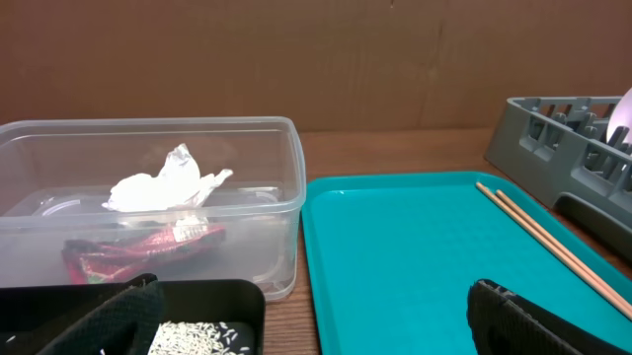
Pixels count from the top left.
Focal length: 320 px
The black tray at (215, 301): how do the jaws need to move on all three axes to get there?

left: 8.0 cm, down: 12.8 cm, forward: 11.5 cm

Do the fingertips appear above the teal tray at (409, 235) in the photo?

no

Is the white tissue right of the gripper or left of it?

left

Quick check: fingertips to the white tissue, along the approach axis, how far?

23.1 cm

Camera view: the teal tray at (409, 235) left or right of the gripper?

right

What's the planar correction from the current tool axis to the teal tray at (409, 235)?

right: 10.7 cm, down: 15.1 cm

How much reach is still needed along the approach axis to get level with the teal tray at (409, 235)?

23.6 cm

